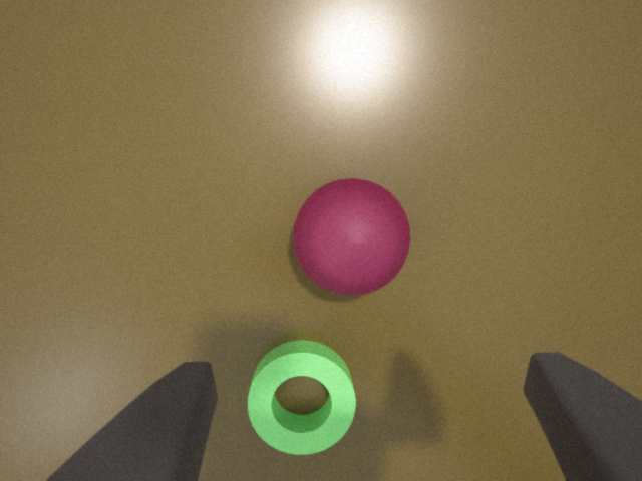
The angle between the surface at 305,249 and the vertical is 36°.
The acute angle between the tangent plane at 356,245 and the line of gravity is 89°.
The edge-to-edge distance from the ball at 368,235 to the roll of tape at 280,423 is 4 cm.
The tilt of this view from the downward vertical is 8°.
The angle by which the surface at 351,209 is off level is 34°.
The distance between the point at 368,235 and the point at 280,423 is 12 cm.
